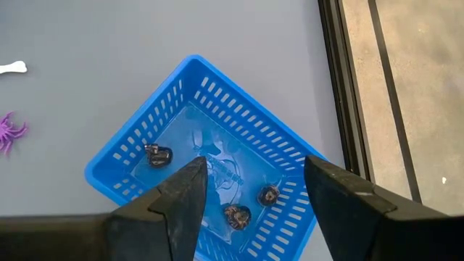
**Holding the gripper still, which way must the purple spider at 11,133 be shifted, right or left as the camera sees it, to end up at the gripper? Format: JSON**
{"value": "right"}

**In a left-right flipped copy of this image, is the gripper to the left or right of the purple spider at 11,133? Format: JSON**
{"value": "left"}

